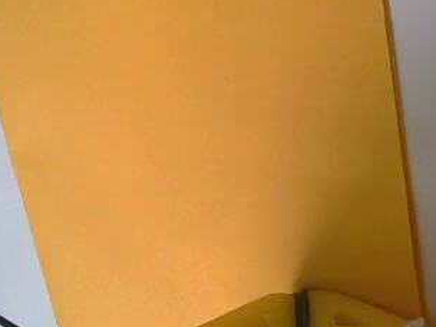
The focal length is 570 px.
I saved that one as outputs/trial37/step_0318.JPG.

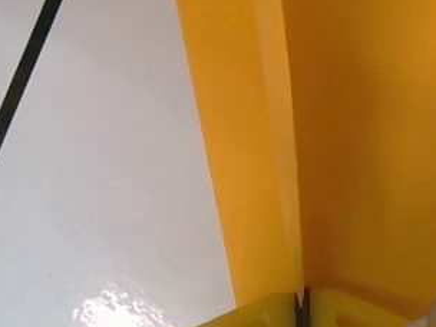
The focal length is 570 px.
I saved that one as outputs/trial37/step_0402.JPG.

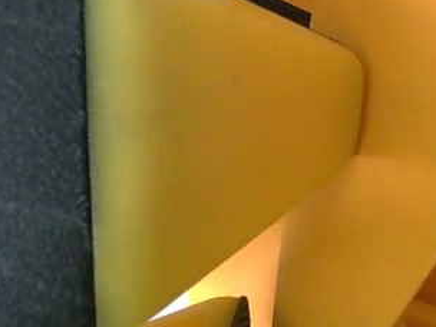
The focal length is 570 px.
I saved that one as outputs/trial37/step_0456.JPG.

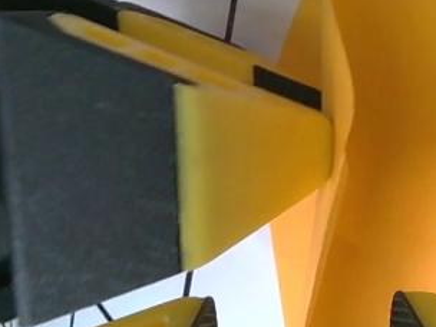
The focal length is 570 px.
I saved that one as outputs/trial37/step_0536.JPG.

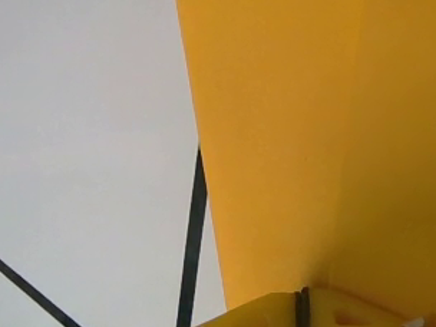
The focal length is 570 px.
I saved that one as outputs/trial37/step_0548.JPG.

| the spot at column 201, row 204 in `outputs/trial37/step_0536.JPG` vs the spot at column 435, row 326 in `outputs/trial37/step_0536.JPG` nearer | spot at column 435, row 326 in `outputs/trial37/step_0536.JPG` |
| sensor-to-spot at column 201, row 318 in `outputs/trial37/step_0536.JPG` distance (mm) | 89 |
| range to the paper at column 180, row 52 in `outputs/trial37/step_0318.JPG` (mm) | 94 |
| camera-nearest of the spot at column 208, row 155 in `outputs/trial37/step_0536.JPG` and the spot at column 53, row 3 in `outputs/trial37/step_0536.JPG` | spot at column 208, row 155 in `outputs/trial37/step_0536.JPG` |
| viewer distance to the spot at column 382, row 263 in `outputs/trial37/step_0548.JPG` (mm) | 81 |
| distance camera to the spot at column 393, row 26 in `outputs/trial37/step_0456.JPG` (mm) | 66 |
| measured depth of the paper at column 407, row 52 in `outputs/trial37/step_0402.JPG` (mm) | 86 |
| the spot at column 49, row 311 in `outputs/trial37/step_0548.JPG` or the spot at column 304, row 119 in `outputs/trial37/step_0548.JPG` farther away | spot at column 49, row 311 in `outputs/trial37/step_0548.JPG` |
